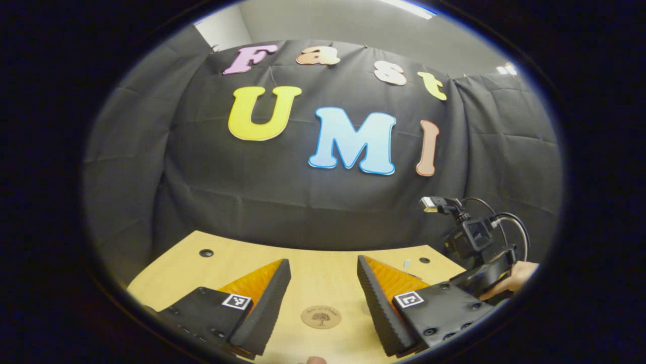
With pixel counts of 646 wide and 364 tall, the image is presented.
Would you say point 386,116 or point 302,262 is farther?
point 386,116

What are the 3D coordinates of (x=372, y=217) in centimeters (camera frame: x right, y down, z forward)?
(23.7, 16.2, 74.0)

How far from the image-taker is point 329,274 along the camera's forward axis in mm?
510

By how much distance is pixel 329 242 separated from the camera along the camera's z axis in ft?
2.38

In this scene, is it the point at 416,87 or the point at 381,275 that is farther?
the point at 416,87

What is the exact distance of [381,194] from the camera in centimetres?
74.0

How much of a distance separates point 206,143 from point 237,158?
22.9cm

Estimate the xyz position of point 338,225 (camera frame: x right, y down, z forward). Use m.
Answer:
(0.074, 0.198, 0.726)

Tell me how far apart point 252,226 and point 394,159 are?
30.89 inches

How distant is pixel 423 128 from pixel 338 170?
0.60 meters

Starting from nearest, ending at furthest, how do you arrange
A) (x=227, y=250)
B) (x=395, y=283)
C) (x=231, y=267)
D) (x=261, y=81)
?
(x=395, y=283), (x=231, y=267), (x=227, y=250), (x=261, y=81)

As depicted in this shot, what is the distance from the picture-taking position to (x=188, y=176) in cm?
64.3

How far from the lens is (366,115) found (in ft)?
2.37

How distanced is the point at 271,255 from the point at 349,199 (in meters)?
0.44

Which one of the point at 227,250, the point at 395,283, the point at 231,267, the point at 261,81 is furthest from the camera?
the point at 261,81

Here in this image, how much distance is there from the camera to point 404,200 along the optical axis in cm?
75.4

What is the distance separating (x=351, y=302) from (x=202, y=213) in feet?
2.65

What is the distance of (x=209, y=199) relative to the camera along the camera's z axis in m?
0.66

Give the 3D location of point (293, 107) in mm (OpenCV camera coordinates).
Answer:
(-143, -437, 688)

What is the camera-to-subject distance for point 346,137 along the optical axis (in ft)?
2.35

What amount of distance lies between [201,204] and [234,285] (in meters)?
0.81

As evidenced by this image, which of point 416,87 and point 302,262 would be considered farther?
point 416,87

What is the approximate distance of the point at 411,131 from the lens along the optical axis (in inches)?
29.42
